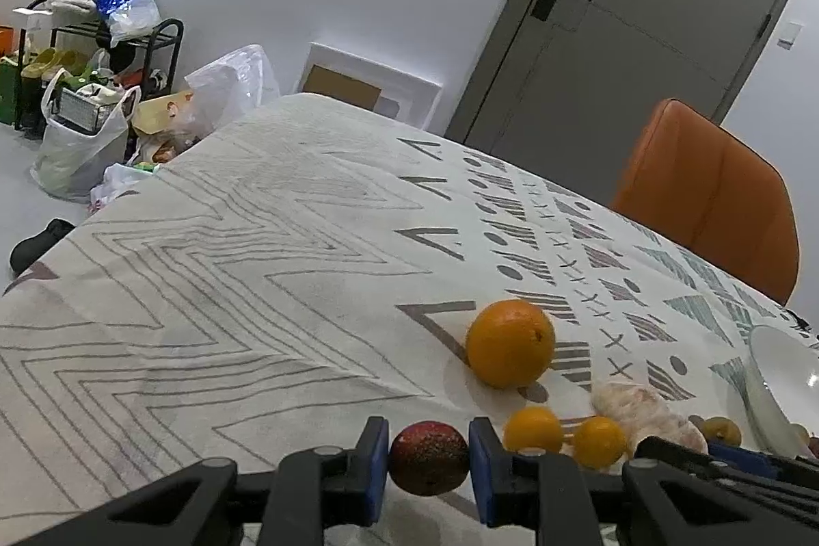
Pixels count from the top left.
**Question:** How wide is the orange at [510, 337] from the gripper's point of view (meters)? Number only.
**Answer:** 0.041

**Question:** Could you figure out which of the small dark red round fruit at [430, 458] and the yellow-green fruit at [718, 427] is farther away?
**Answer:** yellow-green fruit

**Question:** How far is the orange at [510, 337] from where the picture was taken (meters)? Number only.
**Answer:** 0.225

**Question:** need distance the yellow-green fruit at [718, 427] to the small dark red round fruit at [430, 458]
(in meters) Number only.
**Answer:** 0.213

